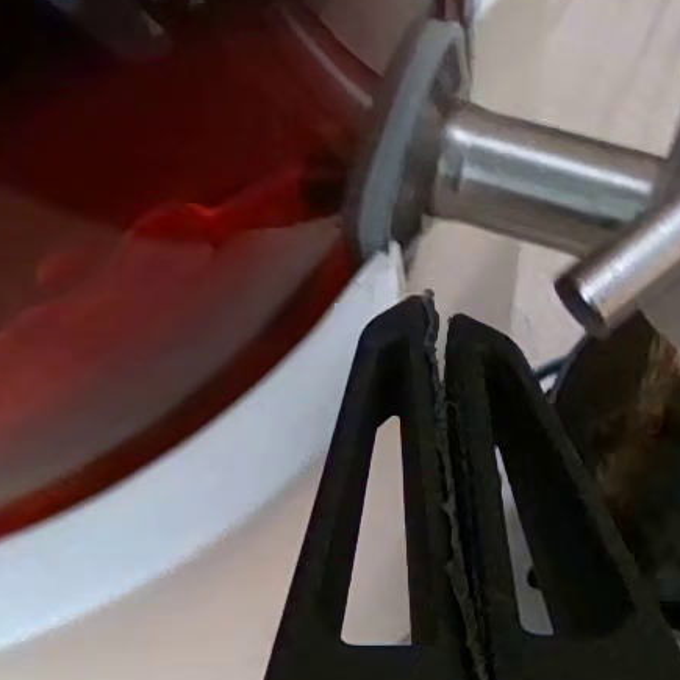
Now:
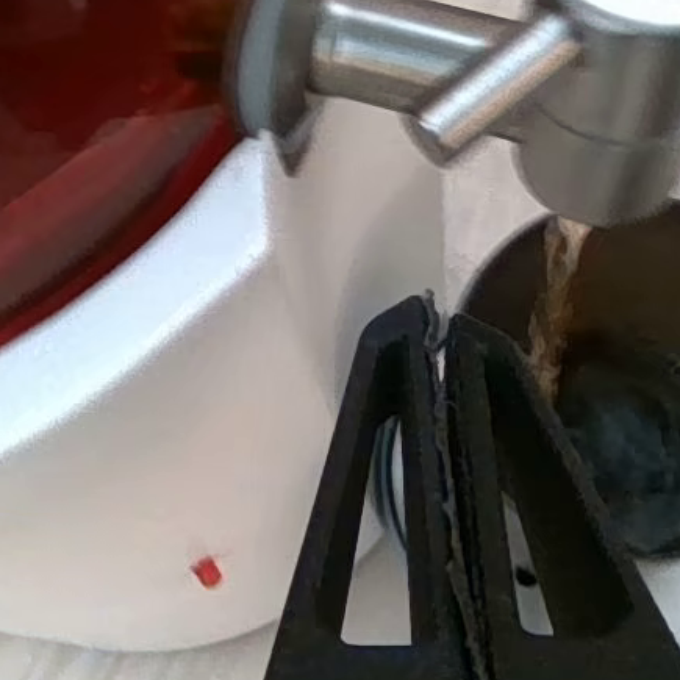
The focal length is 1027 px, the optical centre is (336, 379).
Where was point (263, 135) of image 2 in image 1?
[383, 255]
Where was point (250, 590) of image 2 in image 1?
hidden
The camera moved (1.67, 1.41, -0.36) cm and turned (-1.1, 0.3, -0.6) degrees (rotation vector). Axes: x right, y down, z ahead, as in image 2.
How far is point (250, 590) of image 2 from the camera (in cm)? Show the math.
Same point in image 1: hidden, so can't triangulate
Depth by eye ~ 27.3 cm
